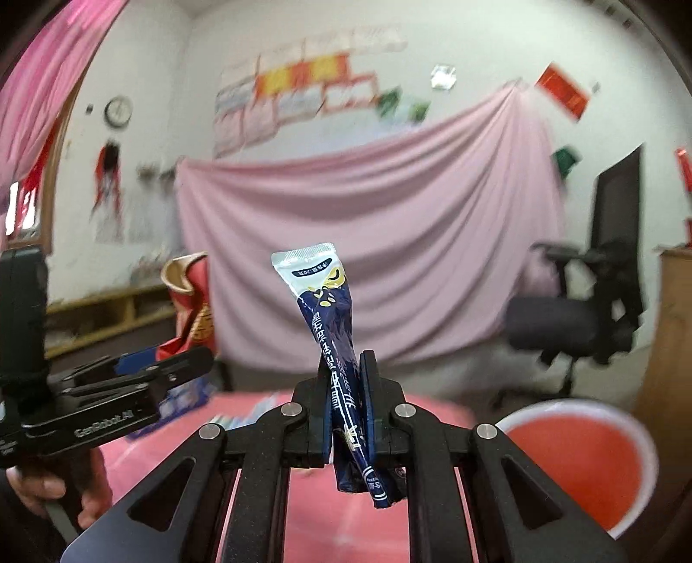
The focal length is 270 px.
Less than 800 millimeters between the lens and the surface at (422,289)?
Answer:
No.
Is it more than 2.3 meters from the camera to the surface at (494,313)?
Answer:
No.
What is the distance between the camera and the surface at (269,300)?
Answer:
113.3 centimeters from the camera.
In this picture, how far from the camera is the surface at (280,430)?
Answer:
Somewhere near 6.8 centimeters.
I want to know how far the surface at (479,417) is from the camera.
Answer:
Maybe 90.8 centimeters.
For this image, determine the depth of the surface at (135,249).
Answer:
The depth is 106.1 centimeters.
